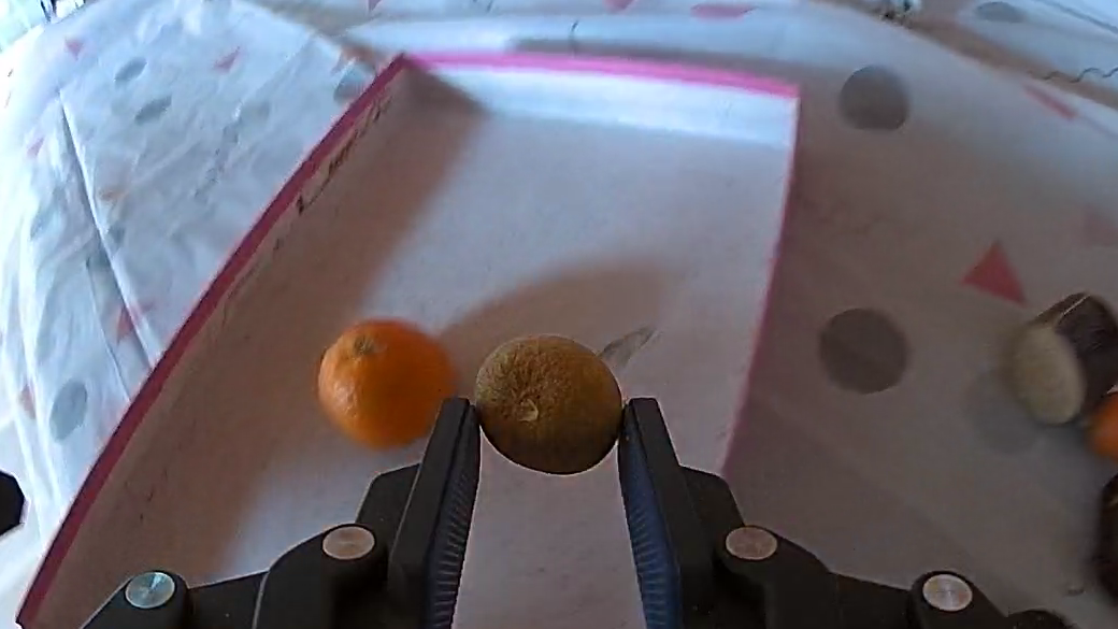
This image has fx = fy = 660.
Question: To centre the orange seen at [385, 381], which direction would be counterproductive to pan, left or right?
A) right B) left
Answer: A

Question: Which vertical edge of the picture, left or right, is nearest to the orange seen at [385, 381]?
A) right B) left
Answer: B

Question: If the small brownish fruit seen at [546, 395] is ranked as less distant from the camera than the orange seen at [385, 381], is that ranking correct or wrong?
A) wrong B) correct
Answer: B

